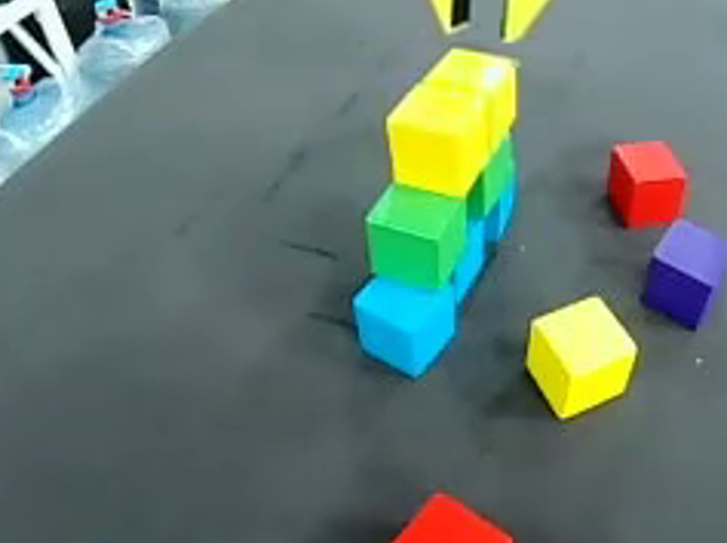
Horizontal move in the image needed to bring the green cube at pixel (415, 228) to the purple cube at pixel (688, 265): right.
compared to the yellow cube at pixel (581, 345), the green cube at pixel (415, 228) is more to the left in this shot.
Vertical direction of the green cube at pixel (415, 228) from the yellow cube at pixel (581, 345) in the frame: up
